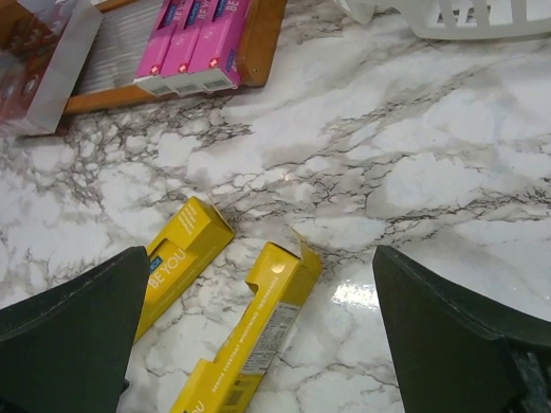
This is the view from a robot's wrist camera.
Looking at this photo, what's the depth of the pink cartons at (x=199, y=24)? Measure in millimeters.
roughly 399 mm
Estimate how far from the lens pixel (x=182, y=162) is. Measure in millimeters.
roughly 428 mm
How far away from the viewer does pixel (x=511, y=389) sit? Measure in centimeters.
roughly 6.3 cm
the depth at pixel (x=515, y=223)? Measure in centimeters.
roughly 25.4 cm
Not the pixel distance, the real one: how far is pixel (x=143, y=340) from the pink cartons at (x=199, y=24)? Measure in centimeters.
roughly 30.1 cm
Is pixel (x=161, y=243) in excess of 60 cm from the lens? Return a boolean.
false
